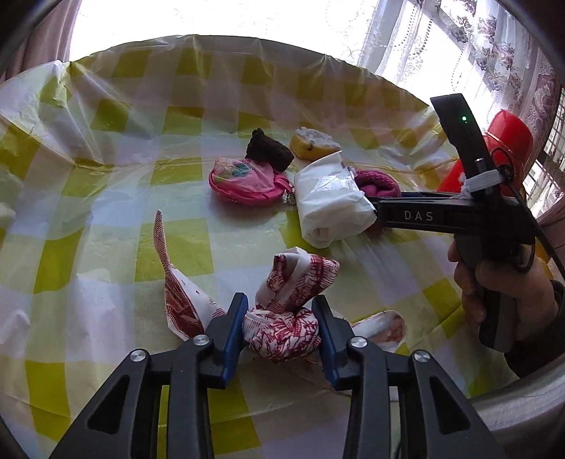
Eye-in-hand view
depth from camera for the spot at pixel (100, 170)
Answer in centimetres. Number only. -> 17.9
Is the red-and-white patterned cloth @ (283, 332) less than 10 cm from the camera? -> yes
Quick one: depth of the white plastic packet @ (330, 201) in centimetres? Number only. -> 15.1
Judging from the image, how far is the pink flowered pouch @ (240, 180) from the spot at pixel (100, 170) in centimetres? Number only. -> 18.0
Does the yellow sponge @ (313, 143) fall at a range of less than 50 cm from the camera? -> yes
